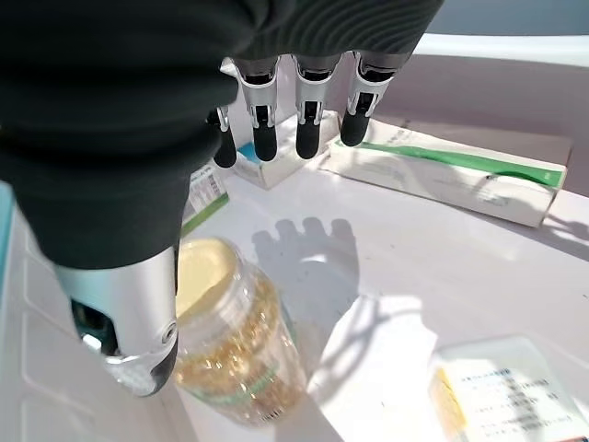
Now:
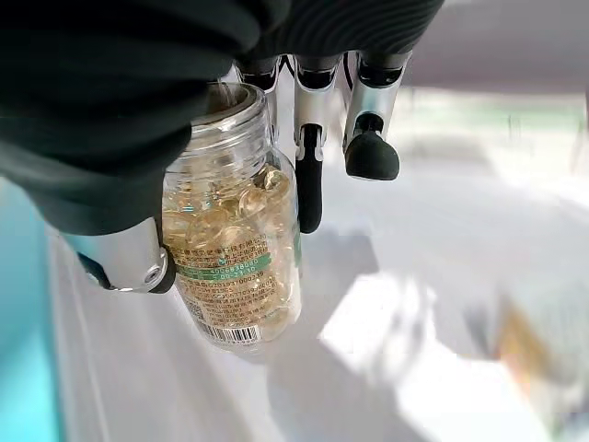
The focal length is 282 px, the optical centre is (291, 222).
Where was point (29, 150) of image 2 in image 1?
on the gripper
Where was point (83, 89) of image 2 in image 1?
on the gripper
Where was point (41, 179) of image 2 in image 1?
on the gripper
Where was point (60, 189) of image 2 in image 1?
on the gripper
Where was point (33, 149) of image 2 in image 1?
on the gripper
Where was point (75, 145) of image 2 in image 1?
on the gripper
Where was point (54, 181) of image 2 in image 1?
on the gripper
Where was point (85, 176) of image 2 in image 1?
on the gripper
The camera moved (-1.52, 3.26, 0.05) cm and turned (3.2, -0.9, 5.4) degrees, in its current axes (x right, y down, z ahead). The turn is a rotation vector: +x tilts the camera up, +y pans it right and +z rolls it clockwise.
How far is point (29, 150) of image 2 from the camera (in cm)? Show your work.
Match in image 1: it moves with the camera, so can't triangulate
Depth by eye ≈ 3.8 cm
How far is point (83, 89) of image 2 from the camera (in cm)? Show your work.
Match in image 1: it moves with the camera, so can't triangulate
Depth by eye ≈ 3.4 cm
